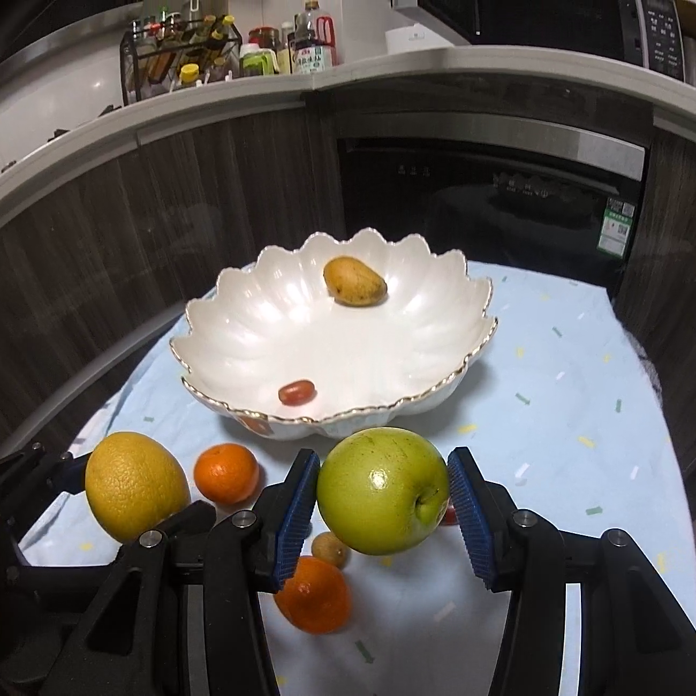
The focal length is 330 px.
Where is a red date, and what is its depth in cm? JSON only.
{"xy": [299, 392], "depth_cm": 25.6}
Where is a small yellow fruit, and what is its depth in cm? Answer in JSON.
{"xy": [325, 547], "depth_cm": 16.6}
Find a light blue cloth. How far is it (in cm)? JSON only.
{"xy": [558, 414], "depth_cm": 24.3}
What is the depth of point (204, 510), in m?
0.12
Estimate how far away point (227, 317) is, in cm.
31.4
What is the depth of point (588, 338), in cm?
30.5
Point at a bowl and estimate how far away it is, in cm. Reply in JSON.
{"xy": [272, 327], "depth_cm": 34.1}
